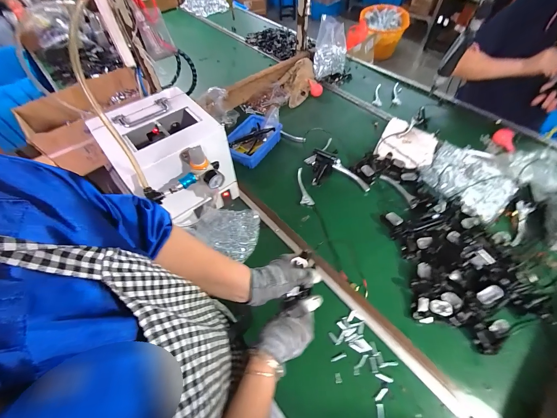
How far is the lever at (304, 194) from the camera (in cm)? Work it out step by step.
Edge pixels: (298, 168), (312, 206)
True size ≈ 12.6 cm
Size in the image = √((312 − 298)² + (206 − 168)²) = 40 px
Focal length ≈ 250 px
Depth = focal length × true size ÷ size in the image = 250 × 12.6 ÷ 40 = 78.8 cm
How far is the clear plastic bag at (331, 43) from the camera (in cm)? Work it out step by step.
Edge pixels: (330, 16), (320, 80)
True size ≈ 28.0 cm
Size in the image = √((330 − 320)² + (80 − 16)²) = 65 px
Depth = focal length × true size ÷ size in the image = 250 × 28.0 ÷ 65 = 107.7 cm
